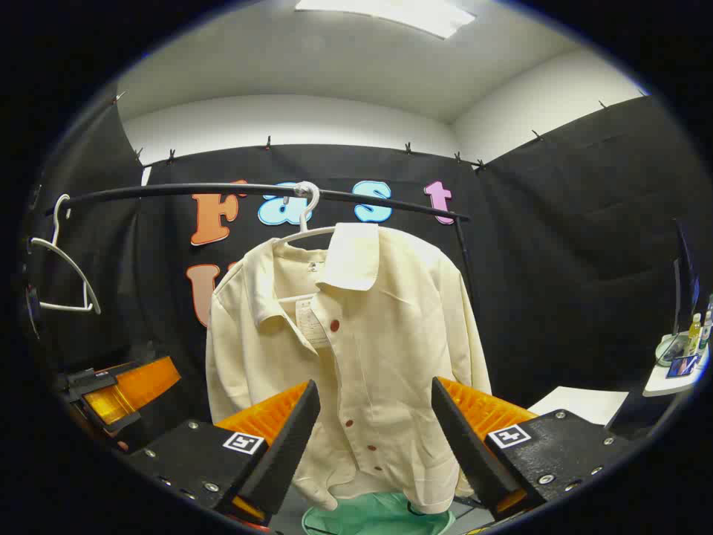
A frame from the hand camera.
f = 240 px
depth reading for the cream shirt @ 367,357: 28.1 centimetres.
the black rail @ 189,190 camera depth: 28.7 centimetres.
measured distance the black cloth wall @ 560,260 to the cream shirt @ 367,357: 122.8 centimetres.
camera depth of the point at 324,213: 108.2 centimetres.
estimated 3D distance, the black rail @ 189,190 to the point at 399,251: 33.9 centimetres.
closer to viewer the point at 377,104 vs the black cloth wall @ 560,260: The black cloth wall @ 560,260.
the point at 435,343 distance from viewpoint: 24.9 centimetres.
